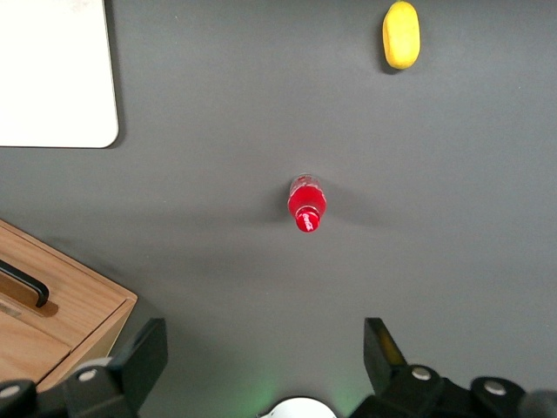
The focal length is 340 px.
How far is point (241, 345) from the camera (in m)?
0.650
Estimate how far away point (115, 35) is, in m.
0.514
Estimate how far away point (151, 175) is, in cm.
57.1
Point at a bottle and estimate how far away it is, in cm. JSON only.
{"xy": [306, 200], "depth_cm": 41.4}
